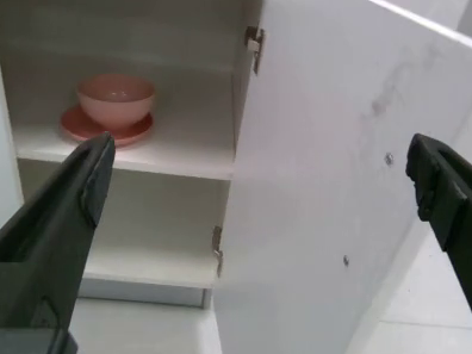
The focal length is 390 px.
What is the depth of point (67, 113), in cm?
71.8
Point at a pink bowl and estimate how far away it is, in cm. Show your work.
Position in the image: (128, 103)
Endpoints: (80, 101), (153, 101)
Apparent span = 153 - 80 = 73 px
Physical span: about 12.4 cm
Distance from the camera = focal length * physical span / apparent span = 390 * 12.4 / 73 = 66.2 cm
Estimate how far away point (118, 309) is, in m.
0.854
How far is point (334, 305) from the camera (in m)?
0.317
